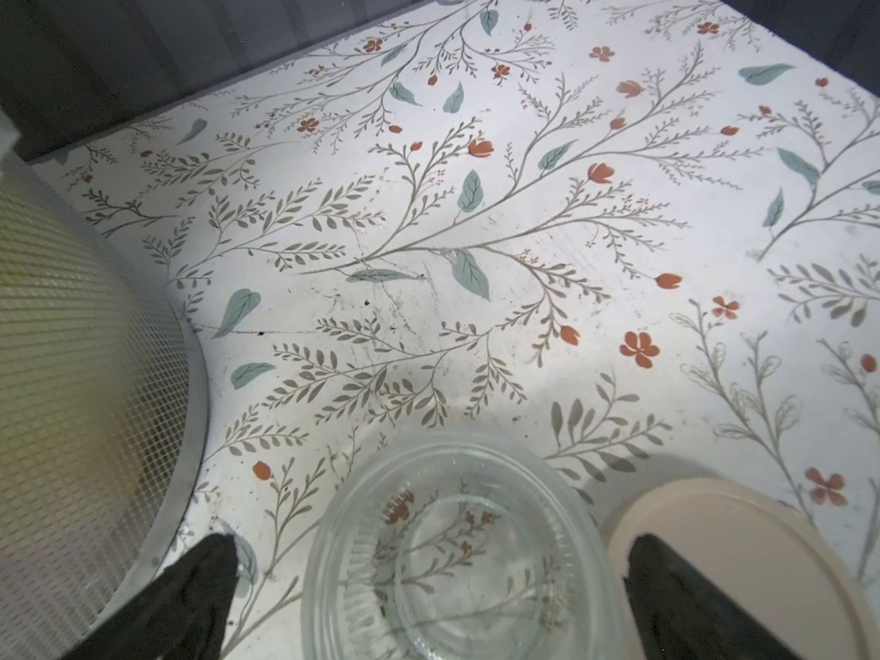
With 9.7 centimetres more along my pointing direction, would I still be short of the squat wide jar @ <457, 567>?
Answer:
No
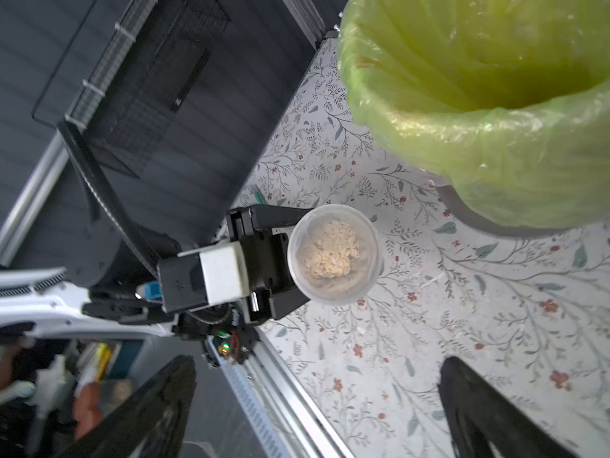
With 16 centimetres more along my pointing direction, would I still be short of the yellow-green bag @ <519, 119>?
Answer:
No
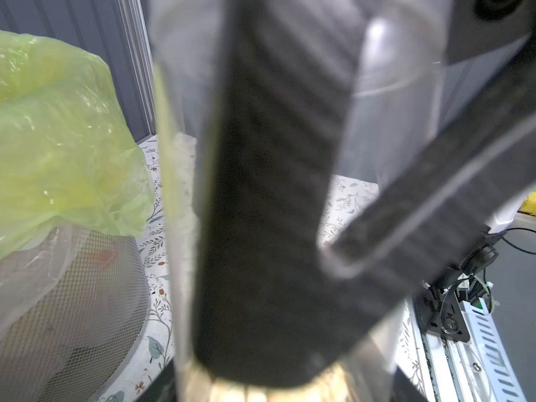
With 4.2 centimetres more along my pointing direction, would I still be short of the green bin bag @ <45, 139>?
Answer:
Yes
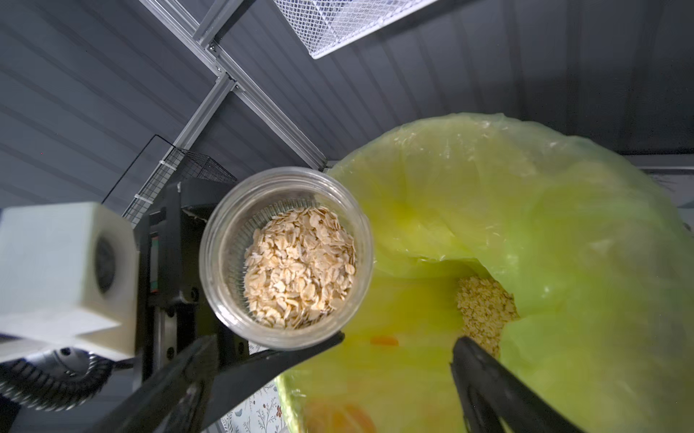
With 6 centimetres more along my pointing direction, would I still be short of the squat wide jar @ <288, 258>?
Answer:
No
